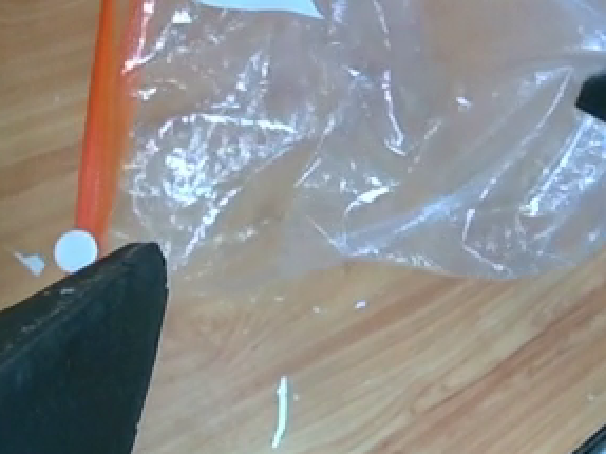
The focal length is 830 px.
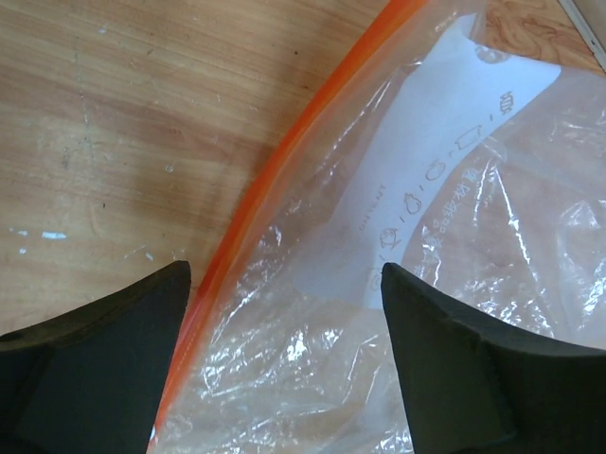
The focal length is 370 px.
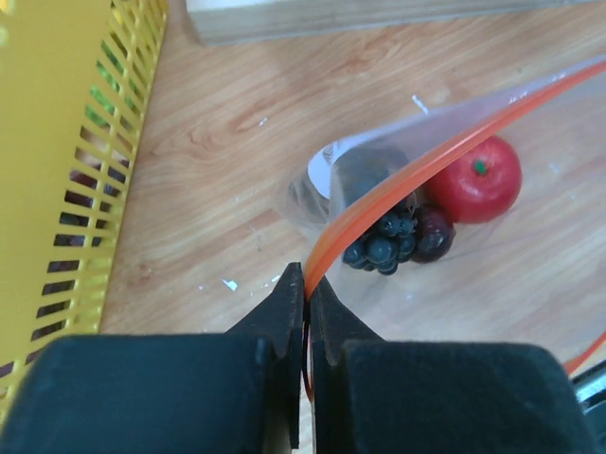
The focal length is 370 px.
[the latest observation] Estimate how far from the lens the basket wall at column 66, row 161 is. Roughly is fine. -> 235 mm.
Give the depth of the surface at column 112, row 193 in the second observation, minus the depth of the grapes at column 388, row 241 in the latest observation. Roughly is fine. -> -105 mm.
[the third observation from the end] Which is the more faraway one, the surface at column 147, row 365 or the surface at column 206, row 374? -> The surface at column 206, row 374.
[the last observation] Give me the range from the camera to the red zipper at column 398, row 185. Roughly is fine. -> 122 mm.
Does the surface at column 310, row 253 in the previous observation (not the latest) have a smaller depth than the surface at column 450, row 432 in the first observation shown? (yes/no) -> Yes.
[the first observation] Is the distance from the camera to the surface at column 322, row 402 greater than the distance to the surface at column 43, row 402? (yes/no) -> Yes.
